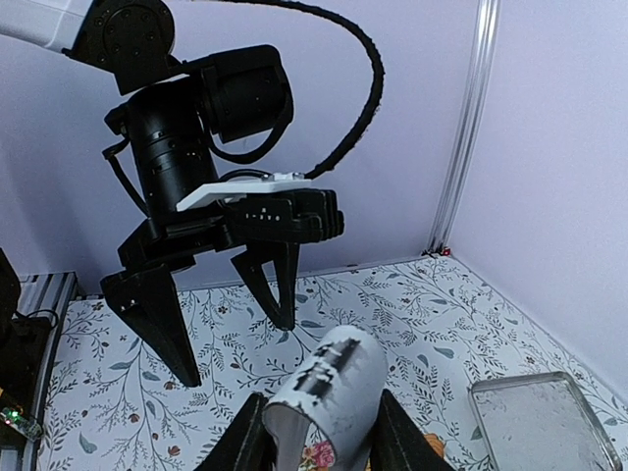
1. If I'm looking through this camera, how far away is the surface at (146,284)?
15.7 cm
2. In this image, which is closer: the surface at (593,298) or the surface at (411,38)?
The surface at (593,298)
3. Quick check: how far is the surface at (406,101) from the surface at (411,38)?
11.5 cm
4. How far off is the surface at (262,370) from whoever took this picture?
35.9 cm
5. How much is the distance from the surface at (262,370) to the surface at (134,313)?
21.3 cm
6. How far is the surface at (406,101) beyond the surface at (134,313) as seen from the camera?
36.3 cm
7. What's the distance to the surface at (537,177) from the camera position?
48.7 cm
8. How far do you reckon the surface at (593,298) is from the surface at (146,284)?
58.2 cm
